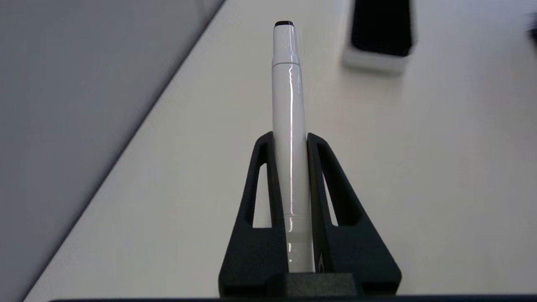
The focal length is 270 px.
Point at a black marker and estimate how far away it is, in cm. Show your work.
Pixel: (289, 125)
Edges: (275, 148), (306, 145)
Span in the image = sqrt((306 - 275)**2 + (148 - 145)**2) = 31 px
Real span ~ 1.4 cm
Depth = focal length * real span / span in the image = 270 * 1.4 / 31 = 12.2 cm
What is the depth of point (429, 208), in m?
0.187
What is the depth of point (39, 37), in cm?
15.3
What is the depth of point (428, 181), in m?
0.197
